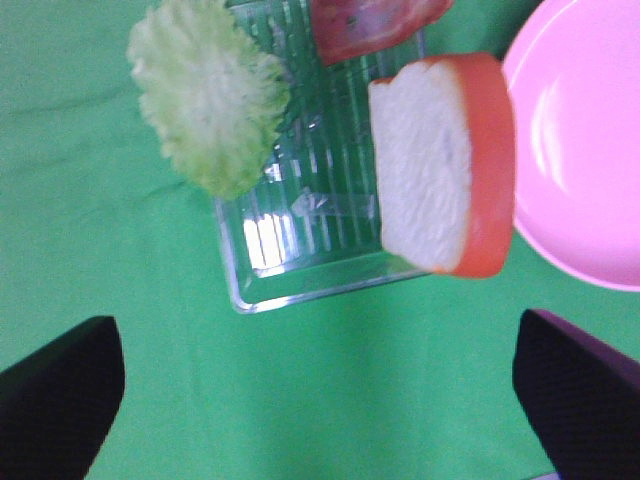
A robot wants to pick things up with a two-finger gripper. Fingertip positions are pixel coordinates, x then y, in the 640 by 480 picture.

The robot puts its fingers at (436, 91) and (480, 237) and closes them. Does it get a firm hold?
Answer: No

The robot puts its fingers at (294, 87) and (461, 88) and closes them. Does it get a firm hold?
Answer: No

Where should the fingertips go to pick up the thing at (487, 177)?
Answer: [[375, 81], [545, 96]]

